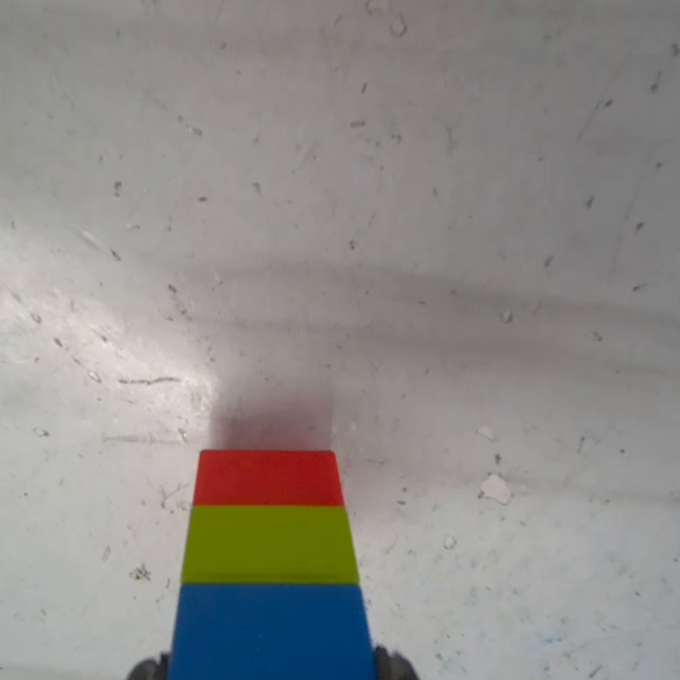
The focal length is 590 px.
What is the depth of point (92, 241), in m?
0.130
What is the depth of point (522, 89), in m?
0.116
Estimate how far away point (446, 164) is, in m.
0.122
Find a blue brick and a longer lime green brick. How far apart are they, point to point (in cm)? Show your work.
Blue brick: at (274, 669), depth: about 8.7 cm
Longer lime green brick: at (251, 544), depth: about 11.0 cm
Difference in the image plane: about 1.1 cm
Depth difference = 11.0 - 8.7 = 2.3 cm
Straight-line distance = sqrt(difference in the image plane^2 + depth difference^2) = sqrt(1.1^2 + 2.3^2) = 2.5 cm
